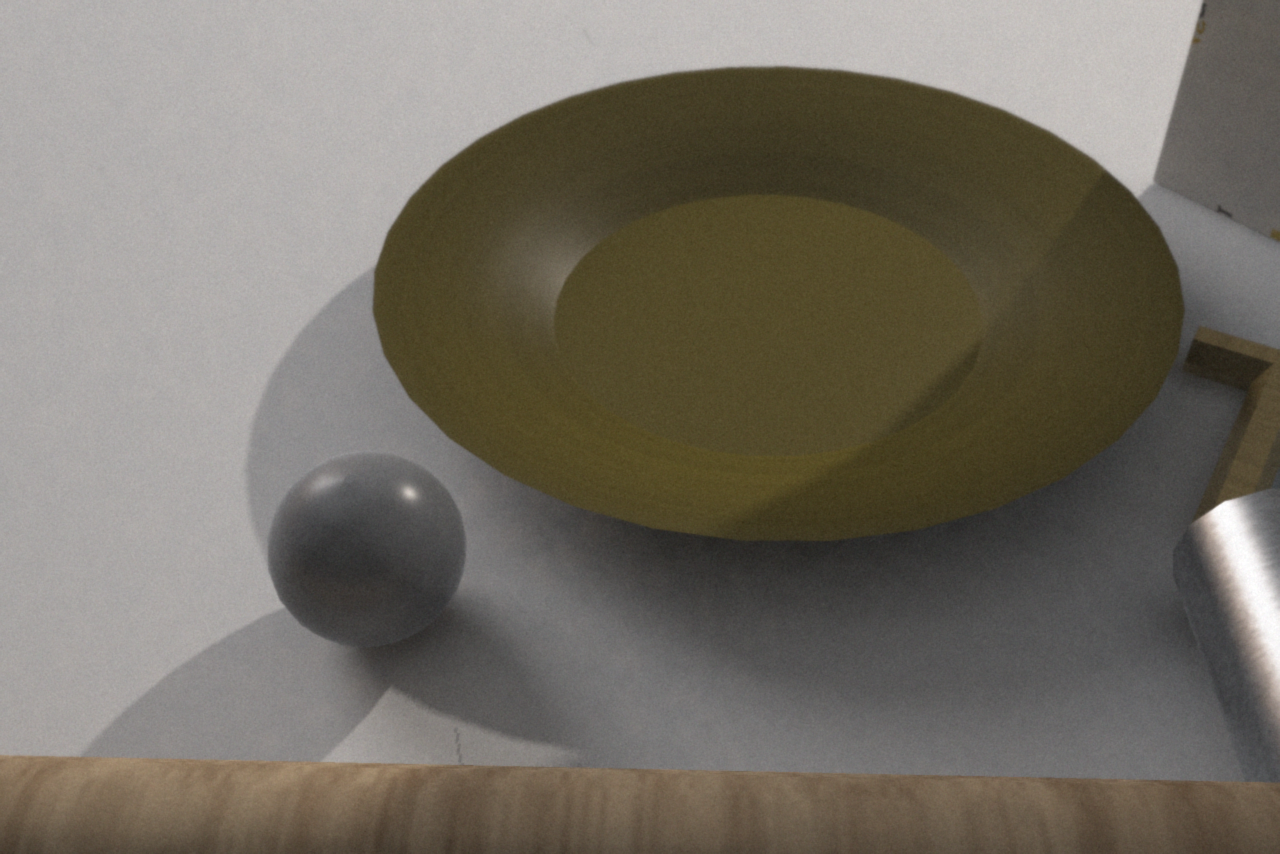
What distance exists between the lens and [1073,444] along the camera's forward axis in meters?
0.202

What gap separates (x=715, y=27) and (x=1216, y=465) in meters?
0.203

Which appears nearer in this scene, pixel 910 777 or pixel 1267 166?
pixel 910 777

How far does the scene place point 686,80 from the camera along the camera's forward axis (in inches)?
11.71

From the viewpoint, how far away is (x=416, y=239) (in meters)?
0.253

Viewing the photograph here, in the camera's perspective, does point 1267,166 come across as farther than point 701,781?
Yes

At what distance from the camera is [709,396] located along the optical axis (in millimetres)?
235

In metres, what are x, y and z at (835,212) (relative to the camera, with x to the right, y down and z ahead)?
(0.044, -0.048, 0.279)

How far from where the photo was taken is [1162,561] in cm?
20.7

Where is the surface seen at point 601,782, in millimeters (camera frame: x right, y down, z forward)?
(-5, 44, 153)

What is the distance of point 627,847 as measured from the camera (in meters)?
0.145

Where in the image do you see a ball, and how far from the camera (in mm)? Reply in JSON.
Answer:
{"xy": [366, 548], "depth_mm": 180}

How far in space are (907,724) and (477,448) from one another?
0.080 metres

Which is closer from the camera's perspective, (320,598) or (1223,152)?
(320,598)

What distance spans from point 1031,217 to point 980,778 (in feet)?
0.467

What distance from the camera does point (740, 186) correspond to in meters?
0.287

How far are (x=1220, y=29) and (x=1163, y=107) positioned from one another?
57 millimetres

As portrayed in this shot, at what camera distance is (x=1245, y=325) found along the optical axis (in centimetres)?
25.1
